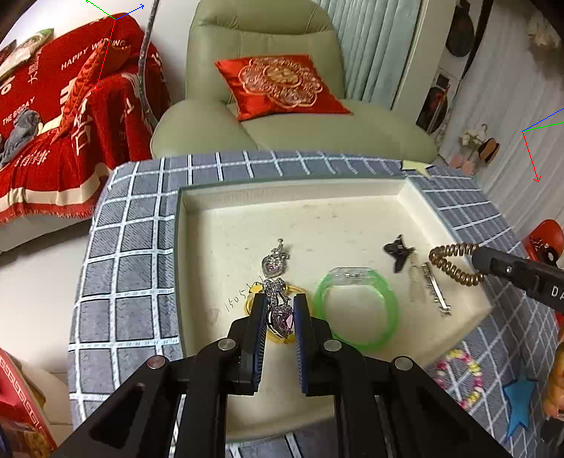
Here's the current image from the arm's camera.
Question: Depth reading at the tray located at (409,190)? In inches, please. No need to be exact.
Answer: Approx. 11 in.

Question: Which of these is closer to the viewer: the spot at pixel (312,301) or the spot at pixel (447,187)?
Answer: The spot at pixel (312,301).

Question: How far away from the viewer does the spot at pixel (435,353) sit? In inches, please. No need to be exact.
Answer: Approx. 6 in.

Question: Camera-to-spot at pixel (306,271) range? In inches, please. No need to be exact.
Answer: Approx. 8 in.

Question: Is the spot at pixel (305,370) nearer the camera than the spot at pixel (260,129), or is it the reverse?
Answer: The spot at pixel (305,370).

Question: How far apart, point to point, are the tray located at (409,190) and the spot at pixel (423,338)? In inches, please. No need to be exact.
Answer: Approx. 8 in.

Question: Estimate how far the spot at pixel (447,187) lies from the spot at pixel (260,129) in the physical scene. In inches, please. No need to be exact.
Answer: Approx. 20 in.

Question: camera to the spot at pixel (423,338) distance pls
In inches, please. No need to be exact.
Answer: Approx. 6 in.

